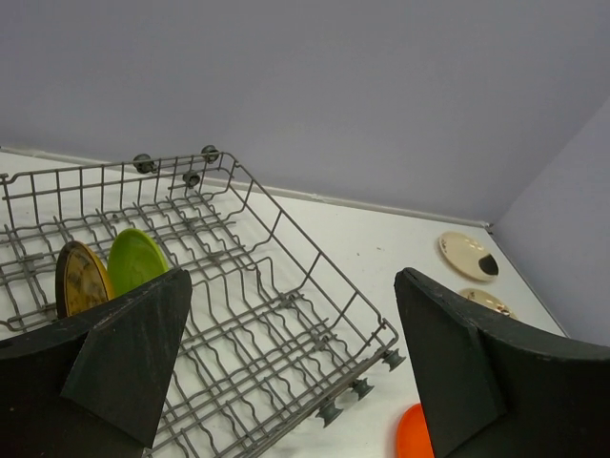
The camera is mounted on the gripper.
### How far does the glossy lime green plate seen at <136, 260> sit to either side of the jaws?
Left: 0.193 meters

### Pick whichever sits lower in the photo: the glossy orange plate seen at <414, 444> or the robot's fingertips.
The glossy orange plate seen at <414, 444>

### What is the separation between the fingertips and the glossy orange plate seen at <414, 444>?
0.448 meters

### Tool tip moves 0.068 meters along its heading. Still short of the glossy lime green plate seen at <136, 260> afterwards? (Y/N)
Y

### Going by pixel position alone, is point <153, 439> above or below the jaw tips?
Below

